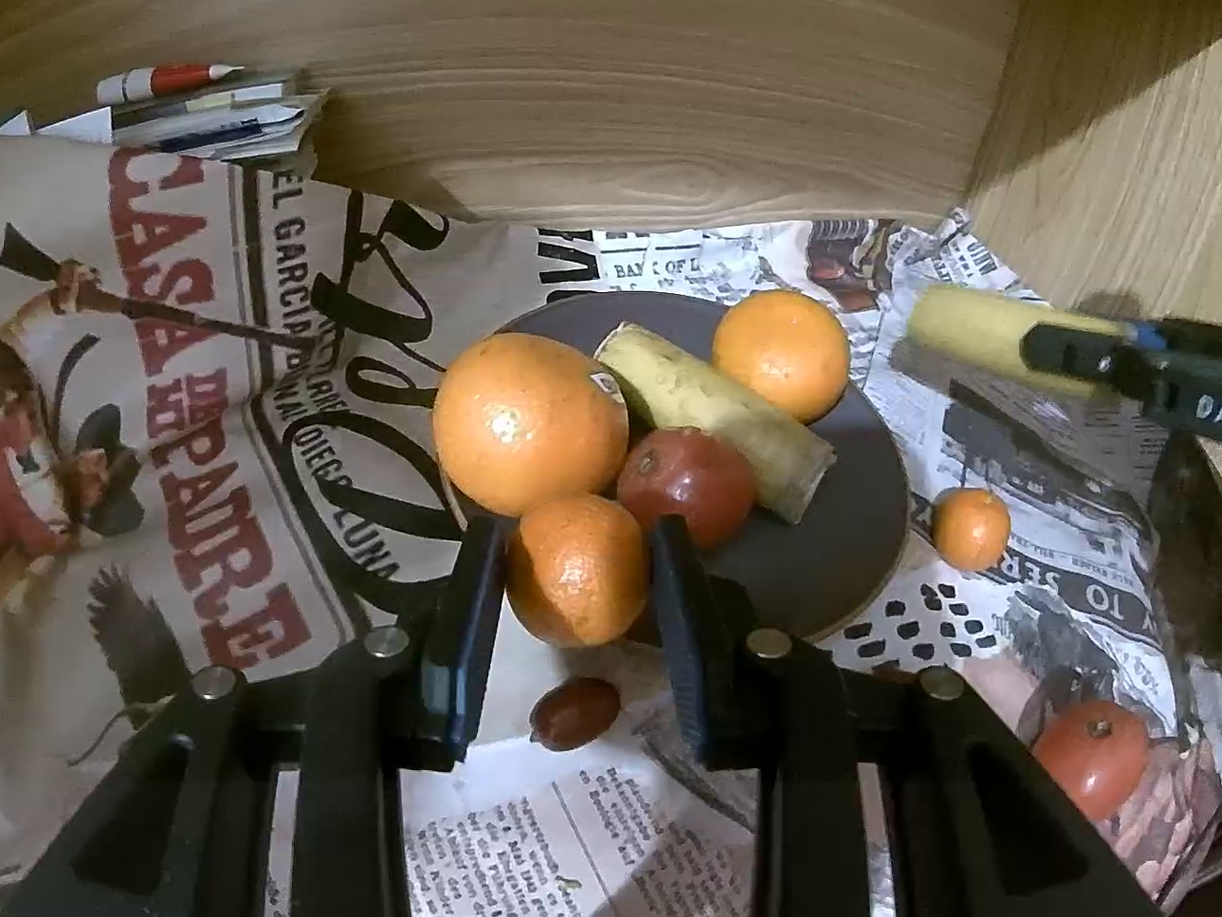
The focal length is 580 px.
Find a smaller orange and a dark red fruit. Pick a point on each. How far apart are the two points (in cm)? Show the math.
Smaller orange: pixel (971, 519), depth ≈ 19.7 cm
Dark red fruit: pixel (686, 472), depth ≈ 18.1 cm
Difference in the image plane ≈ 13.1 cm
Depth difference = 19.7 − 18.1 = 1.6 cm
Total distance = √(difference in the image plane² + depth difference²) = √(13.1² + 1.6²) = 13.2 cm
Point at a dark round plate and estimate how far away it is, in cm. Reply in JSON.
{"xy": [813, 575], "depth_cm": 19.3}
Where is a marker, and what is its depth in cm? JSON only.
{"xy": [171, 78], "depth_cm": 20.8}
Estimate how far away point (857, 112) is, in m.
0.350
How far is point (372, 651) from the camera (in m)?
0.072
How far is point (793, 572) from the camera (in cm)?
19.5
